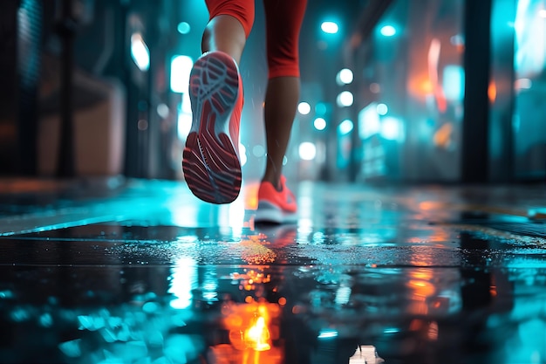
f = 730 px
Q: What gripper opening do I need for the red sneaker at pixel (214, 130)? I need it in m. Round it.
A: about 0.08 metres
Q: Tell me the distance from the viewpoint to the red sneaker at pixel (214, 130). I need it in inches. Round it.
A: about 48 inches
